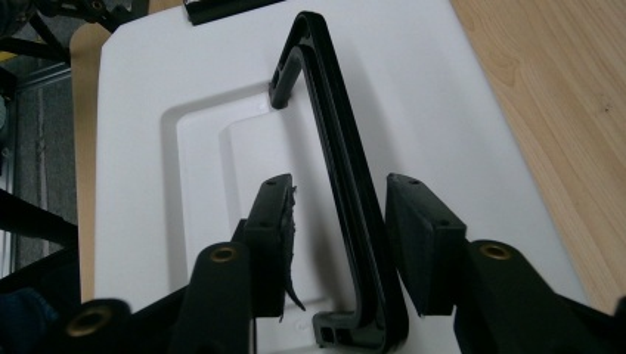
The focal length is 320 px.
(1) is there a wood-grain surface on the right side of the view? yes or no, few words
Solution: Yes, light wood grain.
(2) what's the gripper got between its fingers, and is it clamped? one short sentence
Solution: A black handle is between the fingers, but it isn't clamped since there's a gap on the left side.
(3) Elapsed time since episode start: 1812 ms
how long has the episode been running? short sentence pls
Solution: The episode has been running for 1812 ms.
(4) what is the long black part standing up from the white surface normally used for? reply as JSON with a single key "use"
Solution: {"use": "lifting or carrying"}
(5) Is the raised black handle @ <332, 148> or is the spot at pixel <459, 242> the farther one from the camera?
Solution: raised black handle @ <332, 148>
